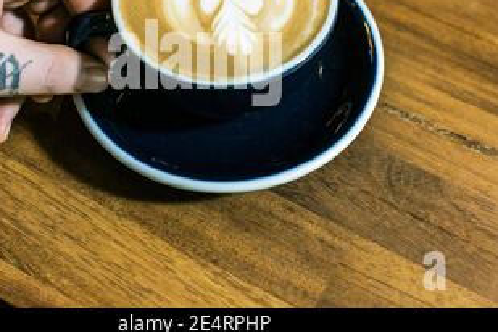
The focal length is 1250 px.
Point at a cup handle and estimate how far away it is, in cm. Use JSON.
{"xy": [89, 28], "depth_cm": 54.4}
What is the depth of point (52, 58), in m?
0.535
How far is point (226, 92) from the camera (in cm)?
51.5
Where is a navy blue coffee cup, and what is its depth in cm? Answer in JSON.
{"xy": [207, 91], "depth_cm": 51.5}
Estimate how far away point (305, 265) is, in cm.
52.9
